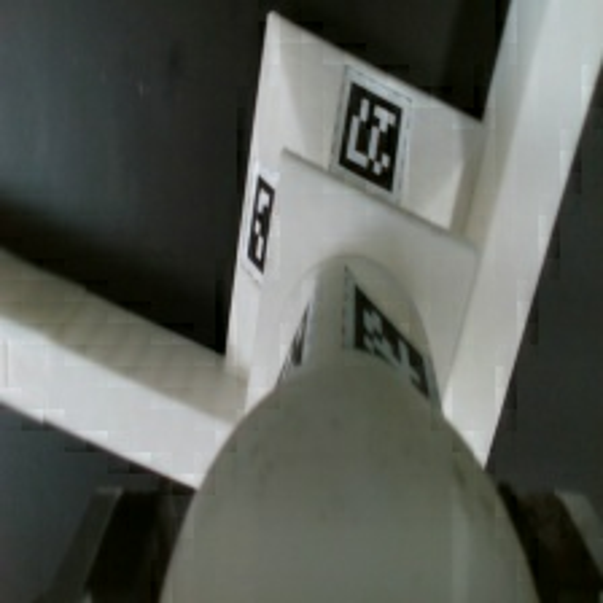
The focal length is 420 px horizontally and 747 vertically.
Looking through the camera, point [413, 297] is about 11.7 cm away.
Checking point [146, 254] against point [402, 259], the one with less depth is point [402, 259].
Measured in 3D, the distance from point [413, 36] to point [402, 259] is 7.2 cm.
